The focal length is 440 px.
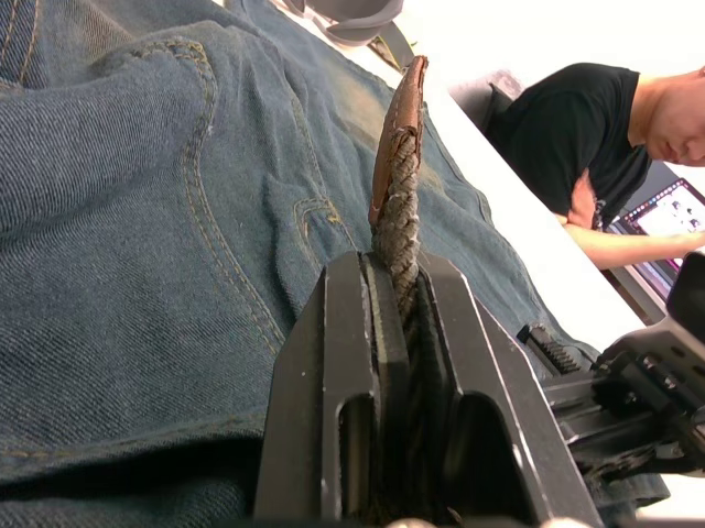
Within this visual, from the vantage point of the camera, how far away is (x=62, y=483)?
99 millimetres

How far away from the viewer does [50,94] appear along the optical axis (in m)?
0.137

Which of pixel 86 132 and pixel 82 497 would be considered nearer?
pixel 82 497

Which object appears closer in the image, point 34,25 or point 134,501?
point 134,501

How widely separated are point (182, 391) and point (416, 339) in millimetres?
95

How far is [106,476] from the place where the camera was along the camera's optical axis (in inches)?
4.09

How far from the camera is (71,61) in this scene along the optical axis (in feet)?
0.545

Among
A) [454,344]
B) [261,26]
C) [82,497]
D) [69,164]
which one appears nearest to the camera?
[454,344]

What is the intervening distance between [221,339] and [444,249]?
0.756 feet

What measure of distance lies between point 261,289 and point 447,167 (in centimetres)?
38.8

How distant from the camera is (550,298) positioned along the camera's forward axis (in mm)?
483

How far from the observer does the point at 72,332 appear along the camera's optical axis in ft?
0.408

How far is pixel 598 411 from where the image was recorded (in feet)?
0.593

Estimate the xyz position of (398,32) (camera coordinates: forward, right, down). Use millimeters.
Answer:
(611, 66, -327)

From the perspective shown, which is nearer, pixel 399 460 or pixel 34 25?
pixel 399 460

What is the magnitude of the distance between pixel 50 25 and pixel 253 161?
0.106 m

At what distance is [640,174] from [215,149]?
1.057m

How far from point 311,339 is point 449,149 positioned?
1.967 ft

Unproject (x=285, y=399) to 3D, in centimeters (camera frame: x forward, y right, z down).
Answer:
(5.9, -0.9, 1.8)

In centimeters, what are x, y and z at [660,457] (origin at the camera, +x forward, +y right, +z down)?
(19.0, 13.7, 8.5)

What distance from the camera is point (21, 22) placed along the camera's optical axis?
0.156 m

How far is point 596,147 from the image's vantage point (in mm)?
885

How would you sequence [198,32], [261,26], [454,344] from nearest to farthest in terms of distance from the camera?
[454,344], [198,32], [261,26]
